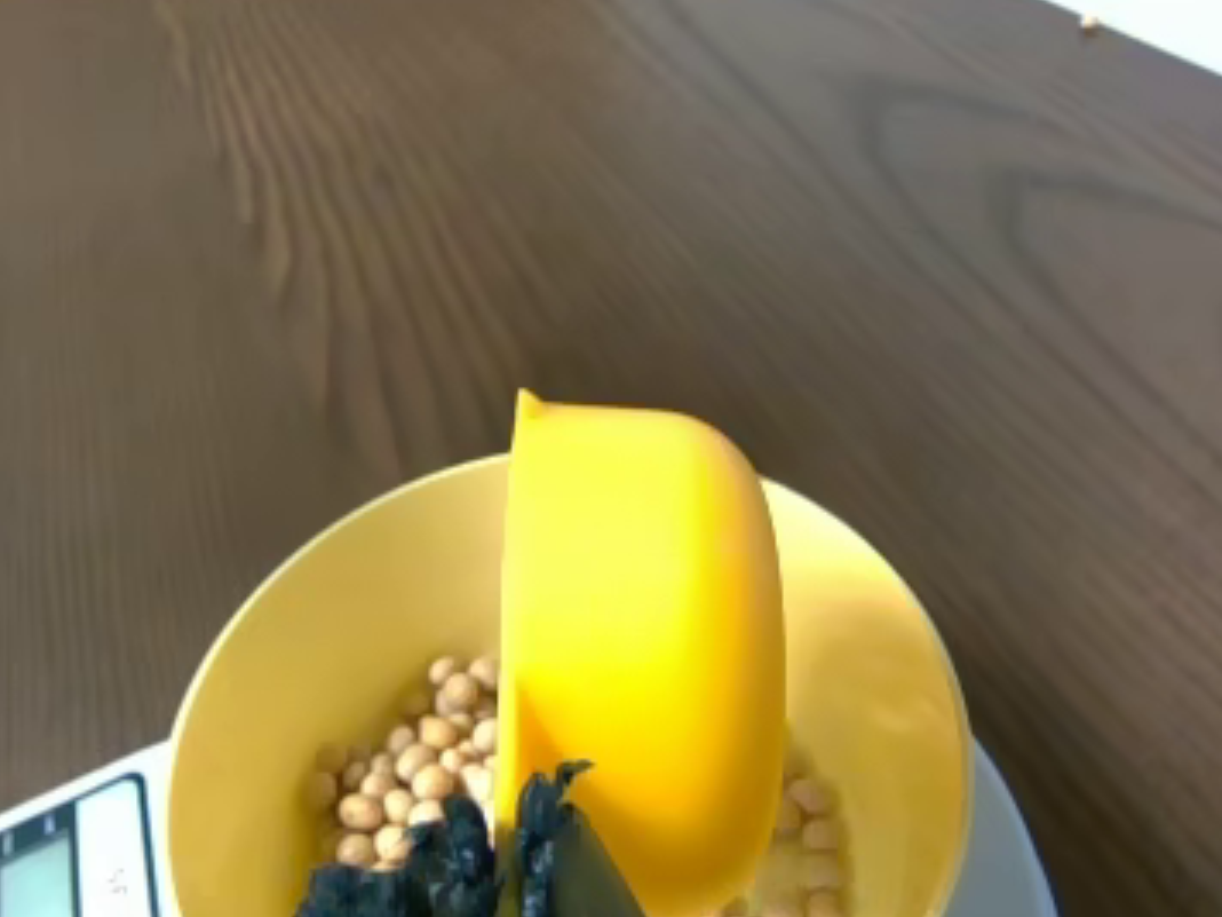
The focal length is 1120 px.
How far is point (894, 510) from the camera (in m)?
0.291
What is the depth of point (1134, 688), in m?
0.243
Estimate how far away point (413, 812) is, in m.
0.194
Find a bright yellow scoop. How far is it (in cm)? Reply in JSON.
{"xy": [643, 616], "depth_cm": 10.8}
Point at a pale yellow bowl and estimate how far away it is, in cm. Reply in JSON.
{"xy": [379, 602], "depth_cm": 21.1}
